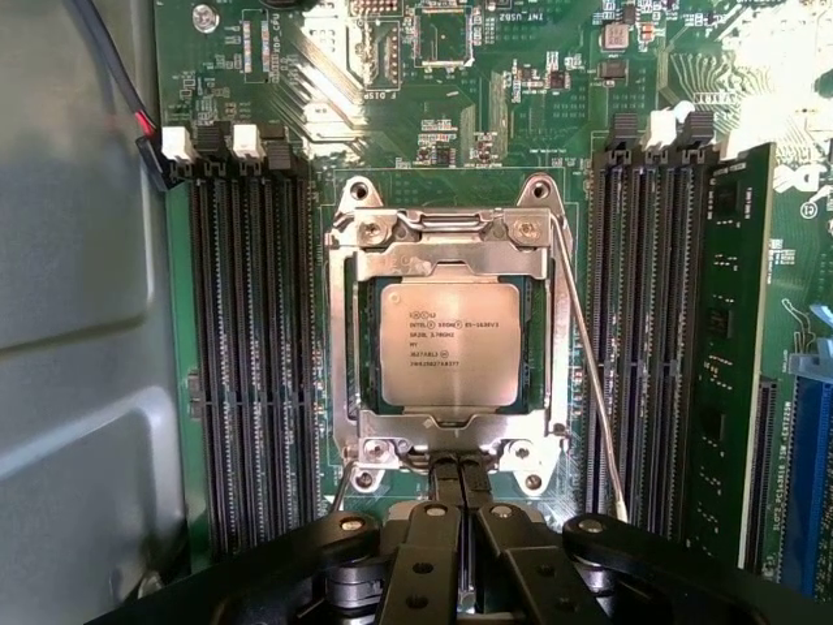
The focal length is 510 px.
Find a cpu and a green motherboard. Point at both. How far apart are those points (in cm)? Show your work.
Cpu: pixel (450, 341), depth ≈ 15.7 cm
Green motherboard: pixel (392, 106), depth ≈ 15.6 cm
Offset across the image ≈ 7.4 cm
Depth offset = 15.7 − 15.6 = 0.1 cm
Total distance = √(offset across the image² + depth offset²) = √(7.4² + 0.1²) = 7.4 cm
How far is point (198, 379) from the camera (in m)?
0.17
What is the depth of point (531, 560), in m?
0.09
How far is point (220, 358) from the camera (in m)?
0.17
